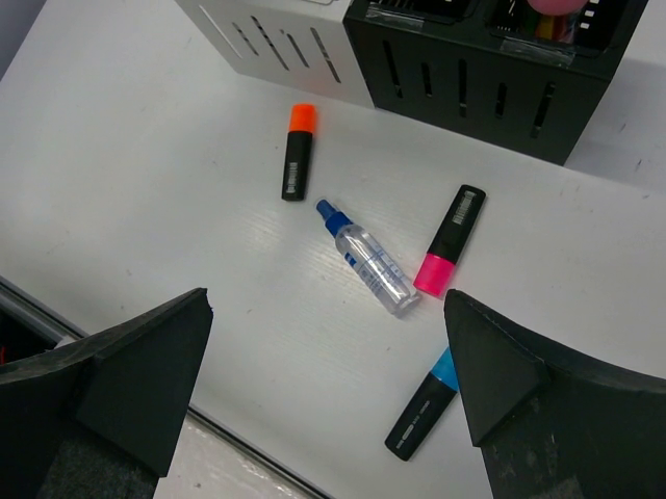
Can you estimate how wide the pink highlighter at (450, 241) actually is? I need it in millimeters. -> About 26 mm.
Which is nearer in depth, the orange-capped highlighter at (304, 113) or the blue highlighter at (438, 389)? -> The blue highlighter.
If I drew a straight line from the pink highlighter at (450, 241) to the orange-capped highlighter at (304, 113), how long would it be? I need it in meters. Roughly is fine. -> About 0.20 m.
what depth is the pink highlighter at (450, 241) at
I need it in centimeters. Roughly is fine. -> About 36 cm.
